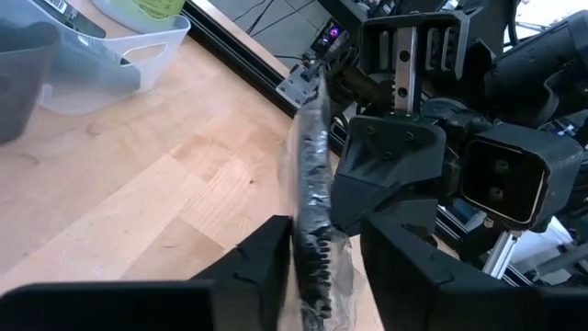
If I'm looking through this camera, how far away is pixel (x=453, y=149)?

0.181 m

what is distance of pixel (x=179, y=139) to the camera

0.306 m

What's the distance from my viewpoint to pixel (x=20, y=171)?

0.198 m

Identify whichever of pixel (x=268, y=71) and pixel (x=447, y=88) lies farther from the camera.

Pixel (x=268, y=71)

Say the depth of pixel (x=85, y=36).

0.196 m

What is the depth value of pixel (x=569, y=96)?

0.191 m

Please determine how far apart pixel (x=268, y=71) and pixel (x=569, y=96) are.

0.410 m

